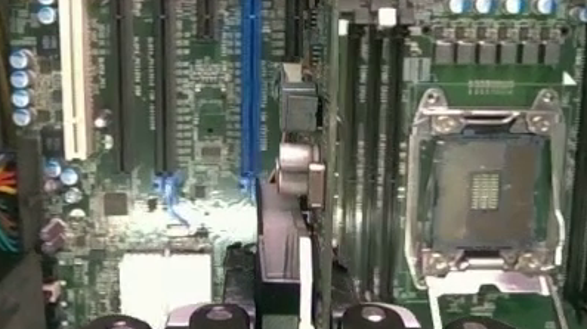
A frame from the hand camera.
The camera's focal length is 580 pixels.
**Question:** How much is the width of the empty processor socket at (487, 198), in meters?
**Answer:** Looks like 0.074 meters.

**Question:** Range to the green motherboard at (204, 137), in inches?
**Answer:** Around 11.1 inches.

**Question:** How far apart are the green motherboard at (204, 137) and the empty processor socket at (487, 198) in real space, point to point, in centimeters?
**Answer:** I'd say 14.2 centimeters.

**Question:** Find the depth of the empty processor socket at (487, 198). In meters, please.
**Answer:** 0.285 meters from the camera.

